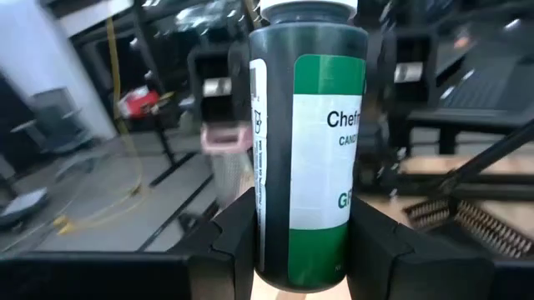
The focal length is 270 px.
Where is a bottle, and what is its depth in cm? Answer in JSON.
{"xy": [304, 142], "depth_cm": 7.2}
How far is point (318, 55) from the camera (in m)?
0.065
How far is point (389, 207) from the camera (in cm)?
56.7
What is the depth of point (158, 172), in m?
3.151
